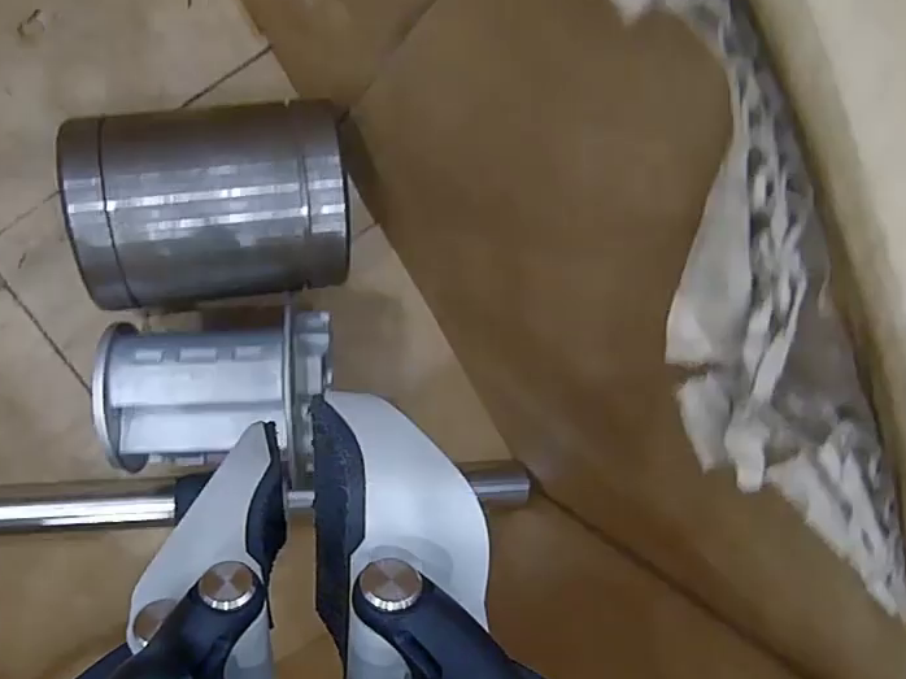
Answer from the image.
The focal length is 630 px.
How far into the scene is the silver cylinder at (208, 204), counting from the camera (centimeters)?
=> 15.2 centimeters
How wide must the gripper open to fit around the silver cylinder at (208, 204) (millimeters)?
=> 47 millimeters
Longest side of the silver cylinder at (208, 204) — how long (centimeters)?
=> 6.7 centimeters
